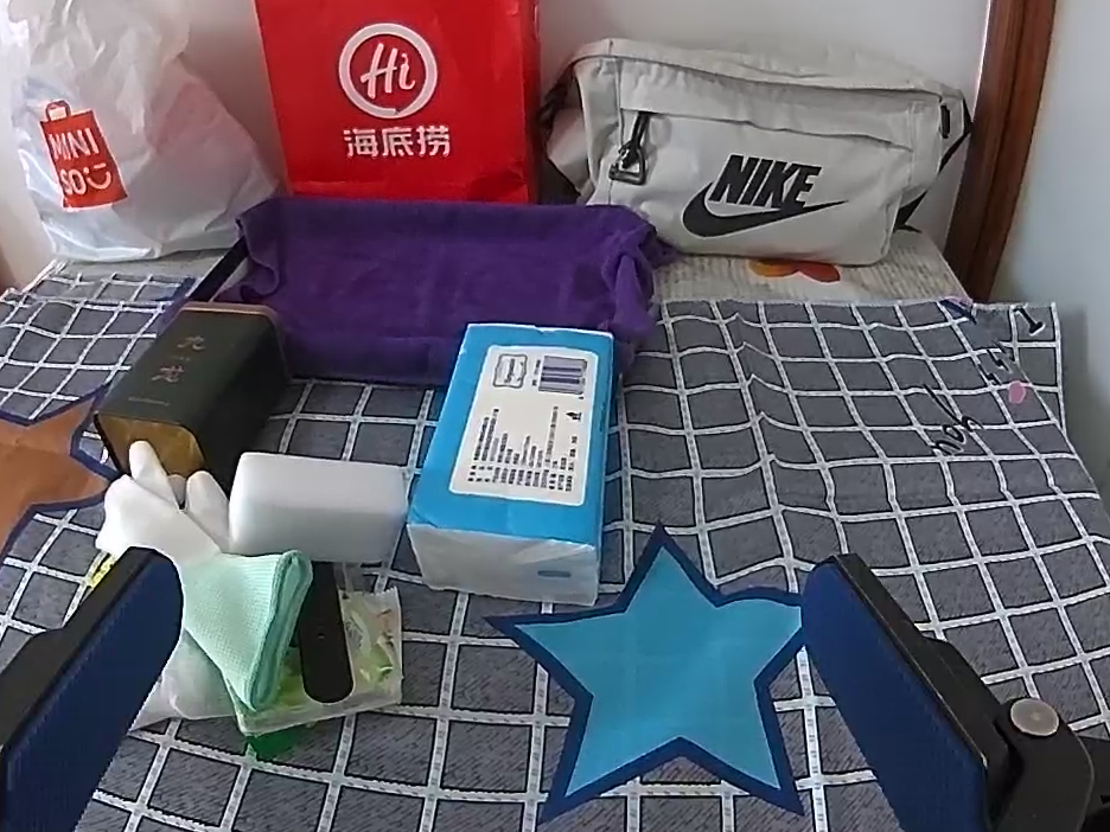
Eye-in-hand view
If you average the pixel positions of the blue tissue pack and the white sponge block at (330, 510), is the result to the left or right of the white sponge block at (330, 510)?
right
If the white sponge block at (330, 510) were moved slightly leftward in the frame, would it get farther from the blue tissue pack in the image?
yes
